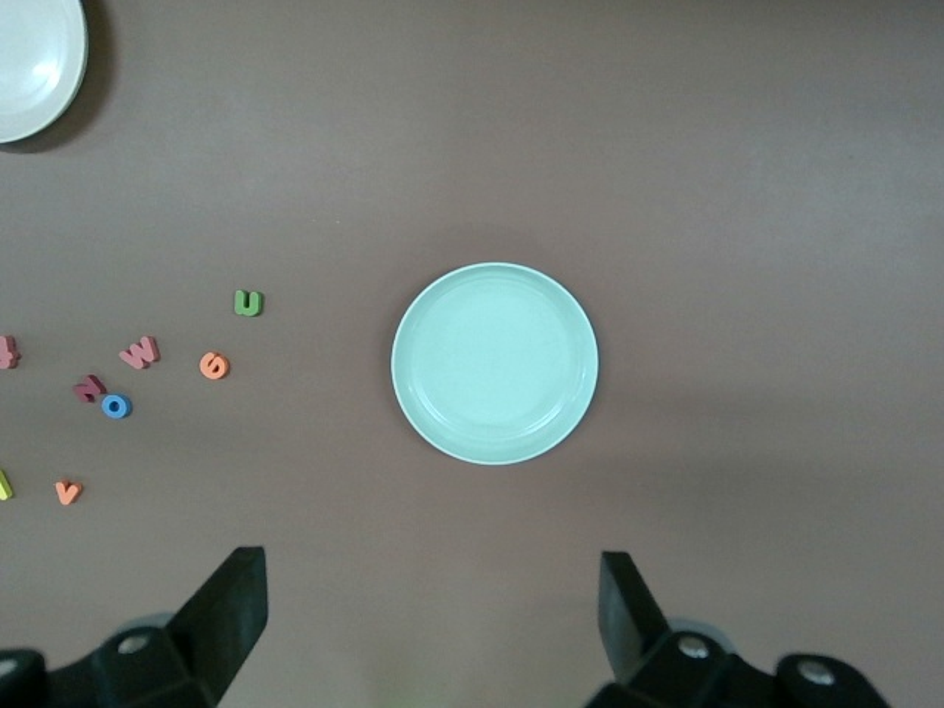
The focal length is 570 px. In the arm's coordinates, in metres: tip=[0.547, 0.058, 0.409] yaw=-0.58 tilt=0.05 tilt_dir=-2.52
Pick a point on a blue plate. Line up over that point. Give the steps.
Blue plate: pixel (493, 365)
Spot straight below the gripper: (468, 349)
Gap right in the picture ≈ 0.024 m
Gap up in the picture ≈ -0.017 m
Picture right, in the arm's axes = (cos(yaw), sin(yaw)) = (cos(-0.58), sin(-0.58)) = (0.836, -0.548)
Picture up, in the arm's axes = (-sin(yaw), cos(yaw)) = (0.548, 0.836)
Move = gap right × picture right + gap up × picture up = 0.024 × (0.836, -0.548) + (-0.017) × (0.548, 0.836) = (0.011, -0.027) m
New position = tip + move = (0.547, 0.058) + (0.011, -0.027) = (0.558, 0.031) m
Length of the move = √(0.011² + (-0.027)²) = 0.029 m
Lined up before moving (within 0.02 m)? 0.029 ≥ 0.02, so no
